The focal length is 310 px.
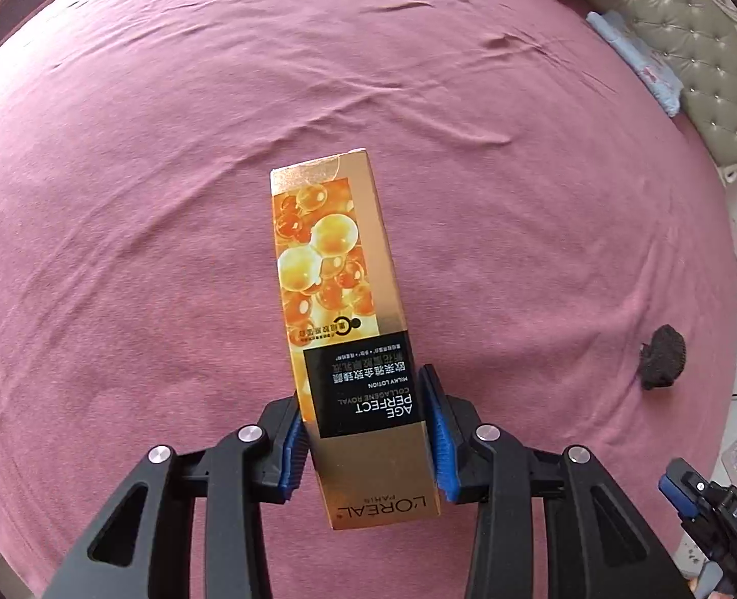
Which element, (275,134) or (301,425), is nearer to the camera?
(301,425)

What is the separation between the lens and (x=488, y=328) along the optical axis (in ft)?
0.583

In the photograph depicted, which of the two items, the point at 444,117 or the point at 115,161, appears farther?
the point at 444,117

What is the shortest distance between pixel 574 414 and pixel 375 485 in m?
0.183

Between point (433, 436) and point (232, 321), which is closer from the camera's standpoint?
point (433, 436)

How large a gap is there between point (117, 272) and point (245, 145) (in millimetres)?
106

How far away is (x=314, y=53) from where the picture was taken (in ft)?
0.634

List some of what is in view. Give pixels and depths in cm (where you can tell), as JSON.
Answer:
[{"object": "grey-green tufted headboard", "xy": [693, 54]}, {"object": "pink bedspread", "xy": [173, 170], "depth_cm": 15.0}, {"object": "pale blue folded cloth", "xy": [637, 61]}]

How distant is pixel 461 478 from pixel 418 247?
0.439ft

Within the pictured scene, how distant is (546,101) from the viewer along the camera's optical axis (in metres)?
0.255

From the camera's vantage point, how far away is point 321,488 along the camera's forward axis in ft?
0.284

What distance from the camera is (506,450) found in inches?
2.65

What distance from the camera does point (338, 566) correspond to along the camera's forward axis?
0.129 meters

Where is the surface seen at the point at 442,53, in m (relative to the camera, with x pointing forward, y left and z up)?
(0.229, -0.072, 0.238)

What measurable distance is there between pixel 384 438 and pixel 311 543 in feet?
0.344

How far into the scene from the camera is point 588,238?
0.221 m

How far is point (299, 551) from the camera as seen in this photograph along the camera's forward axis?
0.415ft

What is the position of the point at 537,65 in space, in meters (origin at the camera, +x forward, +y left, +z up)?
(0.276, -0.219, 0.303)
